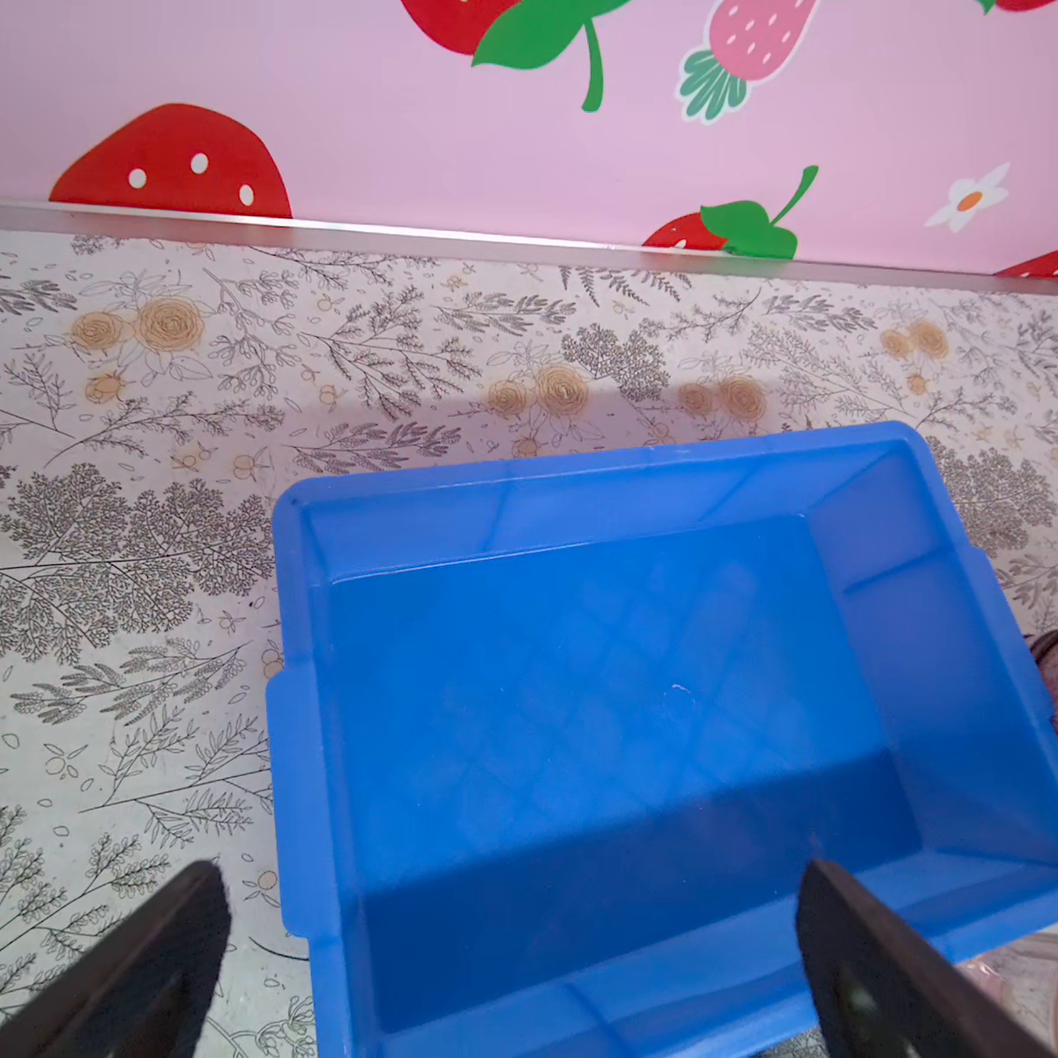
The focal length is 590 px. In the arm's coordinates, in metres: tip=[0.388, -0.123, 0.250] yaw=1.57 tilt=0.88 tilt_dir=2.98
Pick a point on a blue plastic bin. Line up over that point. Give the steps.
Blue plastic bin: pixel (650, 674)
Going straight down, the gripper lands at: (424, 845)
Error right in the image ≈ 0.132 m
Error up in the image ≈ 0.088 m
Image right, in the arm's axes = (cos(yaw), sin(yaw)) = (cos(1.57), sin(1.57)) = (0.001, 1.000)
Image up, in the arm's axes = (-sin(yaw), cos(yaw)) = (-1.000, 0.001)
Move = error right * image right + error up * image up = 0.132 * (0.001, 1.000) + 0.088 * (-1.000, 0.001) = (-0.088, 0.132) m
New position = tip + move = (0.388, -0.123) + (-0.088, 0.132) = (0.300, 0.009) m
Distance to move = sqrt((-0.088)^2 + 0.132^2) = 0.159 m
Lined up to begin with (within 0.02 m)? 0.159 >= 0.02, so no
